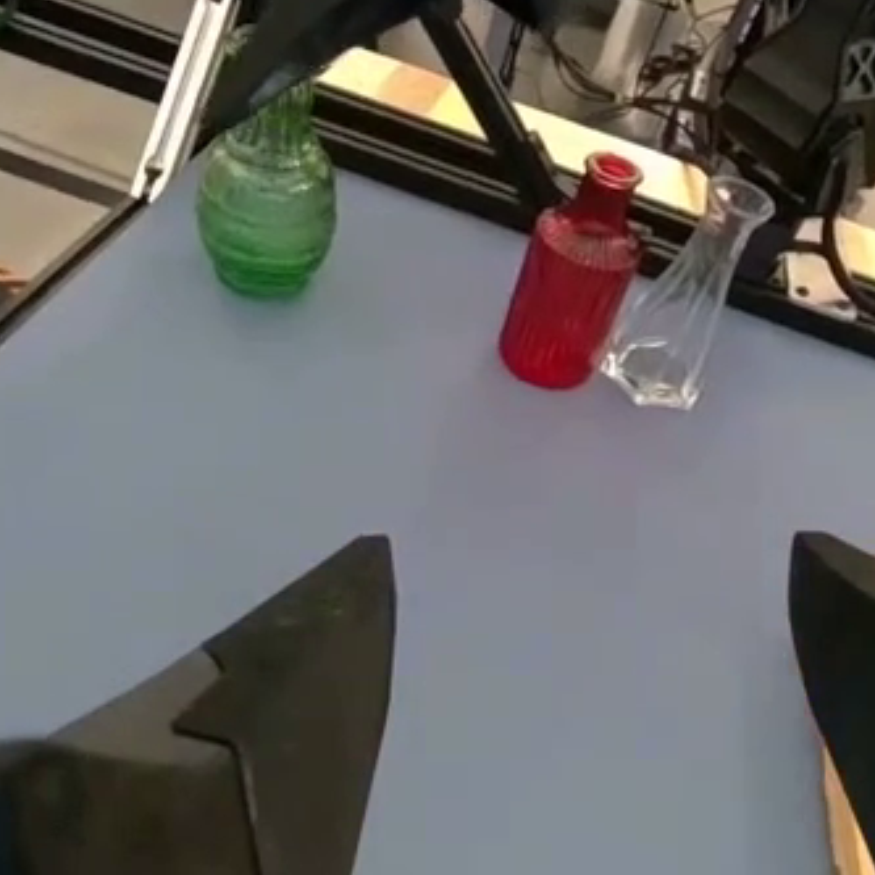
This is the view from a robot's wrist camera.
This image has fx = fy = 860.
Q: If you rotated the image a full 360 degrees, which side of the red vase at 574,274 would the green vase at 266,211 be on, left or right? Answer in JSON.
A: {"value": "left"}
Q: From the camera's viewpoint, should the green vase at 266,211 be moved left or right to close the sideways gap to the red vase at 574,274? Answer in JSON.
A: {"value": "right"}
